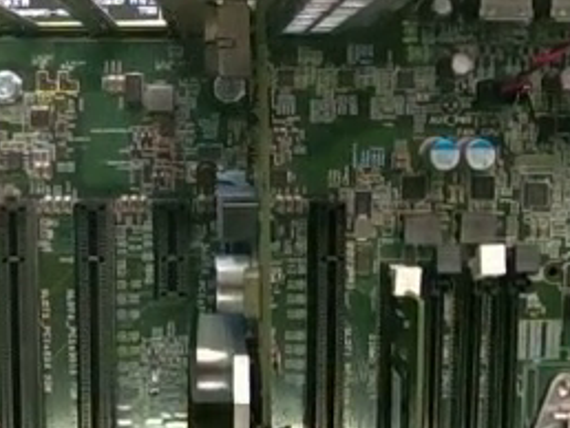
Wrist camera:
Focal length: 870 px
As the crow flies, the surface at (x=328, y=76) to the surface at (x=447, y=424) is 101 millimeters.
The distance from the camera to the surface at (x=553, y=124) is 235 millimeters.
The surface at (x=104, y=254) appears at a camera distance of 230 millimeters.
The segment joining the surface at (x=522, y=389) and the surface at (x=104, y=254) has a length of 120 millimeters.
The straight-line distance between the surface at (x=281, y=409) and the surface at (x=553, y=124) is 106 millimeters.
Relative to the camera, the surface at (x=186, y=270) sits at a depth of 232 millimeters.
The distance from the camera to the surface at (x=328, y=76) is 231 millimeters.
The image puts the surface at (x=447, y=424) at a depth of 242 millimeters.
